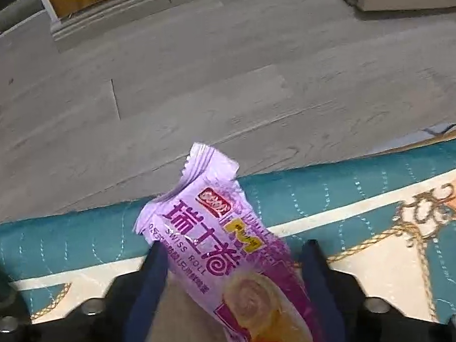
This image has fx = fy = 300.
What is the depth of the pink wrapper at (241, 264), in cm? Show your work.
Real span ≈ 4.7 cm
Edge pixels: (193, 298), (279, 239)
Span in pixels = √((279 − 193)² + (298 − 239)²) = 104 px
Depth = focal length × real span ÷ span in pixels = 300 × 4.7 ÷ 104 = 13.6 cm
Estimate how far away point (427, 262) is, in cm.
14.3
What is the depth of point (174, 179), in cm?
44.4
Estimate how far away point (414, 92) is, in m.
0.50
